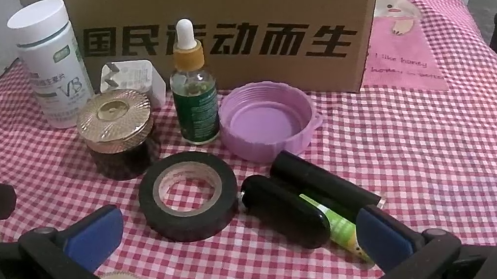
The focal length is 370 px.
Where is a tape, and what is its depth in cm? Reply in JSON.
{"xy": [196, 224], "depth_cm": 21.6}
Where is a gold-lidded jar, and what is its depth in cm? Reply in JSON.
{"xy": [117, 129], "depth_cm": 24.0}
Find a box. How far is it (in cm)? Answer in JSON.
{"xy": [278, 1], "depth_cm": 26.5}
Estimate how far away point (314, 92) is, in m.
0.326
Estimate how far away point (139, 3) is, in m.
0.275
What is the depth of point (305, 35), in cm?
28.5
